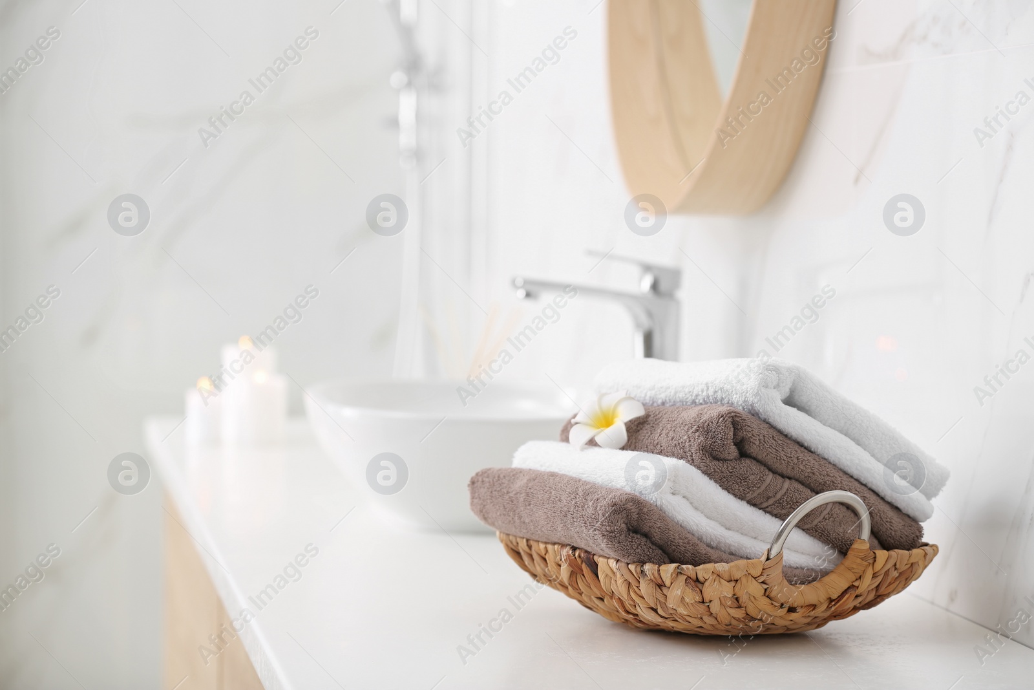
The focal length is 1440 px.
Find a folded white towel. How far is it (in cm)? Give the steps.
Location: (793, 418)
Edges: (610, 365), (945, 477)
Apparent size = sqrt((945 - 610)^2 + (477 - 365)^2) = 353 px
True size ≈ 29.5 cm
Distance = focal length * true size / apparent size = 1440 * 29.5 / 353 = 120.3 cm
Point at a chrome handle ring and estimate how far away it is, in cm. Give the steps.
Location: (813, 506)
Edges: (773, 537), (865, 504)
Apparent size = sqrt((865 - 773)^2 + (537 - 504)^2) = 98 px
True size ≈ 7.6 cm
Distance = focal length * true size / apparent size = 1440 * 7.6 / 98 = 111.7 cm
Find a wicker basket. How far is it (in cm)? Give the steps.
Location: (725, 584)
Edges: (520, 566), (923, 569)
Apparent size = sqrt((923 - 520)^2 + (569 - 566)^2) = 403 px
True size ≈ 32.1 cm
Distance = focal length * true size / apparent size = 1440 * 32.1 / 403 = 114.7 cm
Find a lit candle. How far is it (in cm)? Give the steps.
Location: (254, 409)
Edges: (238, 444), (270, 372)
Apparent size = sqrt((270 - 238)^2 + (444 - 372)^2) = 79 px
True size ≈ 13.0 cm
Distance = focal length * true size / apparent size = 1440 * 13.0 / 79 = 237.0 cm
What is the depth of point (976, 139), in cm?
127.4
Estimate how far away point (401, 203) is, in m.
3.06
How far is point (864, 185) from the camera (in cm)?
141.8
